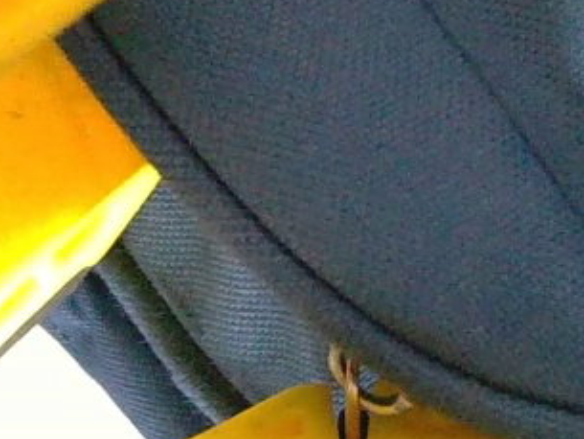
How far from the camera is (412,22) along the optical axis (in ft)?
0.260

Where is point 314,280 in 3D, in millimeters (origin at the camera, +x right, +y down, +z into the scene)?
(3, 6, 80)

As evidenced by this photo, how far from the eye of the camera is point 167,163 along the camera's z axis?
8.1 centimetres

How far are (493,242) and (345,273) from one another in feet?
0.051

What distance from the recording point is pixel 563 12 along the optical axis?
73 millimetres

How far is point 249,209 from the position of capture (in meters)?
0.080

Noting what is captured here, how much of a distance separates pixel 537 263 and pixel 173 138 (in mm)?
40

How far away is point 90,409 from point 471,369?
23.2 cm

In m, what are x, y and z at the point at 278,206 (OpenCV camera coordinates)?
(-0.001, -0.002, 0.079)

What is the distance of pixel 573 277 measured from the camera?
74 mm

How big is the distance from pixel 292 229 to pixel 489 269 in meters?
0.021

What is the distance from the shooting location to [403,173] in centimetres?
7.7

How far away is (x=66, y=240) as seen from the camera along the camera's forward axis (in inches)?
3.51

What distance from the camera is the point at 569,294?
74 millimetres

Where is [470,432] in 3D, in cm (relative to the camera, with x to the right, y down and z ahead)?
(1.8, 2.2, 7.8)

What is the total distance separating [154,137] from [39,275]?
24 mm

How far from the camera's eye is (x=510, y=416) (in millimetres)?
73
